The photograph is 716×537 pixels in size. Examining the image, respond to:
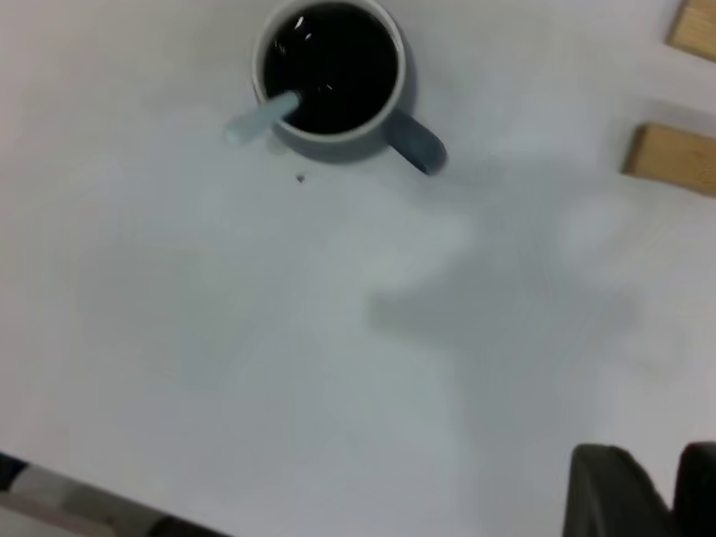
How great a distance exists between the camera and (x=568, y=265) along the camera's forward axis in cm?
50.3

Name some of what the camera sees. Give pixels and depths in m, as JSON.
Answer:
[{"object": "spoon", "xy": [259, 118], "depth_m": 0.421}, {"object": "cup", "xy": [415, 140], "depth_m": 0.412}, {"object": "coffee", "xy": [334, 66], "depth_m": 0.442}]

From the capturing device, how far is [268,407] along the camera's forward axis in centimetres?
51.7

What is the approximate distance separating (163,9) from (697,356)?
404 millimetres

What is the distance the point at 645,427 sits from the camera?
19.93 inches

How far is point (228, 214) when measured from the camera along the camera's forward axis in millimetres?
512

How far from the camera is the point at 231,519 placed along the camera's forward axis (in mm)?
522

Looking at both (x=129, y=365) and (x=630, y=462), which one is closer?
(x=630, y=462)

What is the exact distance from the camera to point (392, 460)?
0.515m

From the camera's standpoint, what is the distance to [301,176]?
0.508 meters

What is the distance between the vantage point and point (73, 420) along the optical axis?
20.63 inches

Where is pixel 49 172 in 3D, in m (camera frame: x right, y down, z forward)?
(-0.202, -0.063, 0.516)

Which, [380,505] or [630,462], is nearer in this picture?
[630,462]

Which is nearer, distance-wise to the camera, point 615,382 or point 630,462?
point 630,462

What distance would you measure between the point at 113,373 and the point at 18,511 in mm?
119

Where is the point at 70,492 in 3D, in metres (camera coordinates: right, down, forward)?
(-0.197, 0.154, 0.536)

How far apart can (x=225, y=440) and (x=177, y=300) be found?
99mm

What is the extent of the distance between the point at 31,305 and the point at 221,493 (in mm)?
178
